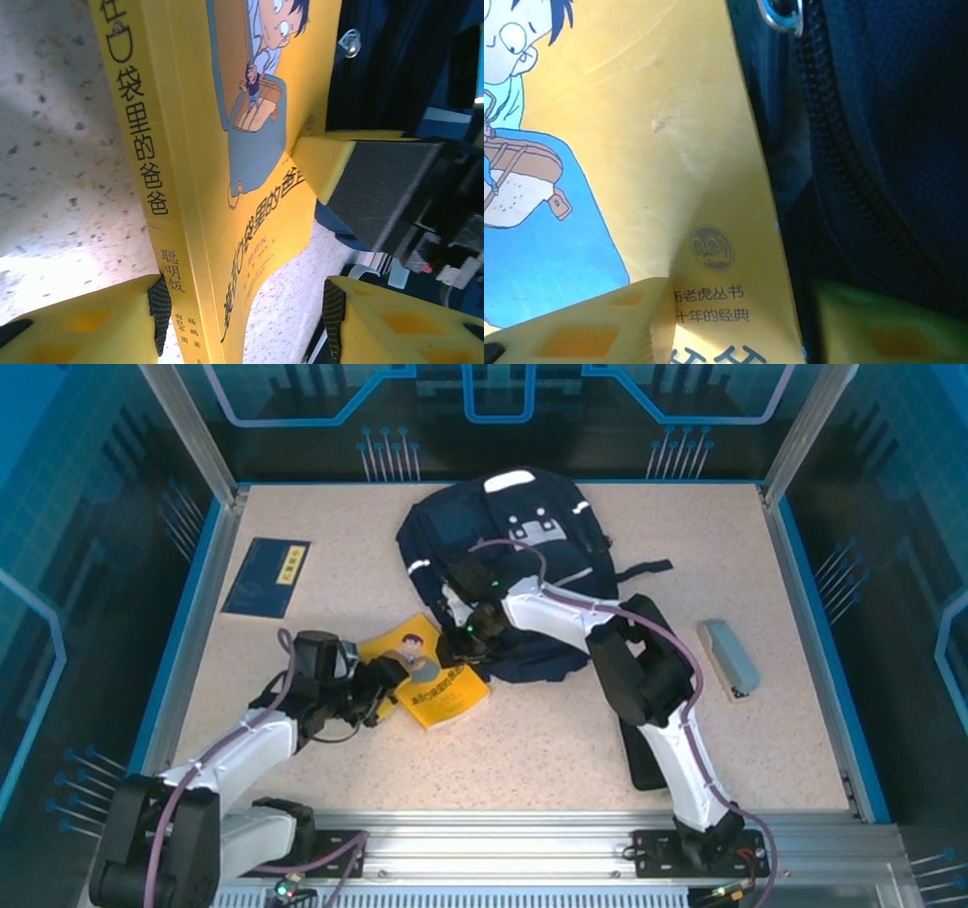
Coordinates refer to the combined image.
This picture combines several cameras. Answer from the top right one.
Tell me whether the zipper at pixel (818, 90) is left or right of the end effector. Reply in plain English.
=> The side of the gripper that the zipper at pixel (818, 90) is on is the right.
Do the fingers need to come up or go down in the wrist cam's view to aim at the zipper at pixel (818, 90)? Reply in plain English.
=> In the wrist camera frame, the gripper points at the zipper at pixel (818, 90) by going up.
